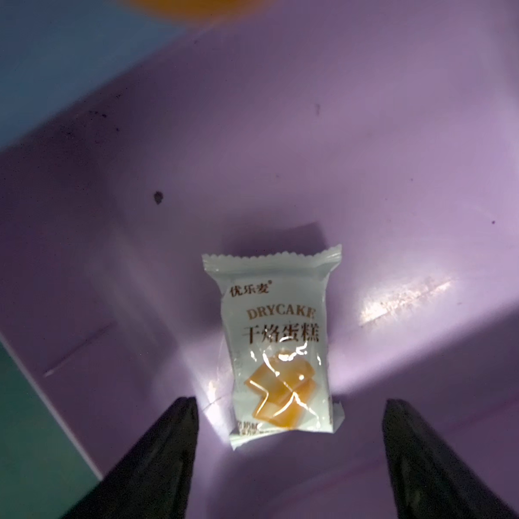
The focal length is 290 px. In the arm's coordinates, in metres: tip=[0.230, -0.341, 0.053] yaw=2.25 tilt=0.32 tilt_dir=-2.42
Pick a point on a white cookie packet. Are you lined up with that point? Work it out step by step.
White cookie packet: at (274, 319)
Where the gripper would land: (292, 379)
Offset right in the image ≈ -0.006 m
Offset up in the image ≈ 0.024 m
Image right, in the arm's axes = (cos(yaw), sin(yaw)) = (cos(2.25), sin(2.25)) = (-0.628, 0.778)
Image up, in the arm's axes = (-sin(yaw), cos(yaw)) = (-0.778, -0.628)
Move = offset right · image right + offset up · image up = -0.006 · (-0.628, 0.778) + 0.024 · (-0.778, -0.628) = (-0.015, -0.020) m
Goal = tip + move = (0.230, -0.341) + (-0.015, -0.020) = (0.215, -0.361) m
Length of the move = √((-0.015)² + (-0.020)²) = 0.025 m
Lined up (within 0.02 m)? 0.025 ≥ 0.02, so no
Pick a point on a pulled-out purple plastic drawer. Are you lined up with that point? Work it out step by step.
Pulled-out purple plastic drawer: at (485, 141)
Where the gripper would land: (292, 379)
Offset right in the image ≈ 0.075 m
Offset up in the image ≈ 0.088 m
Image right, in the arm's axes = (cos(yaw), sin(yaw)) = (cos(2.25), sin(2.25)) = (-0.628, 0.778)
Image up, in the arm's axes = (-sin(yaw), cos(yaw)) = (-0.778, -0.628)
Move = offset right · image right + offset up · image up = 0.075 · (-0.628, 0.778) + 0.088 · (-0.778, -0.628) = (-0.116, 0.003) m
Goal = tip + move = (0.230, -0.341) + (-0.116, 0.003) = (0.114, -0.338) m
Length of the move = √((-0.116)² + 0.003²) = 0.116 m
Lined up (within 0.02 m)? 0.116 ≥ 0.02, so no
